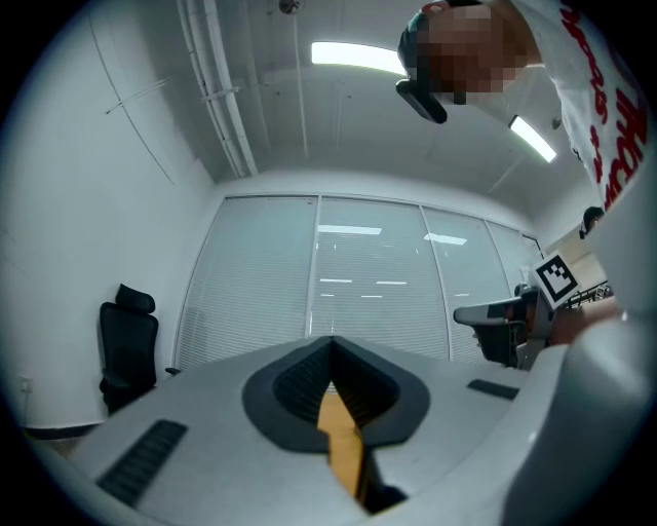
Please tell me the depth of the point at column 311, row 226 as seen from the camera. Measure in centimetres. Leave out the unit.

130.1

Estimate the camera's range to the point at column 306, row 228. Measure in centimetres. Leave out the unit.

129.1

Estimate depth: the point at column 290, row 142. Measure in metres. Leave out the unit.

1.876

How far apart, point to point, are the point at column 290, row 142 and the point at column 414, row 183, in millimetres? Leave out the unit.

1795

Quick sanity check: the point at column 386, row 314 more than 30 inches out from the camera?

yes

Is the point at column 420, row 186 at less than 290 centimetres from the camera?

yes

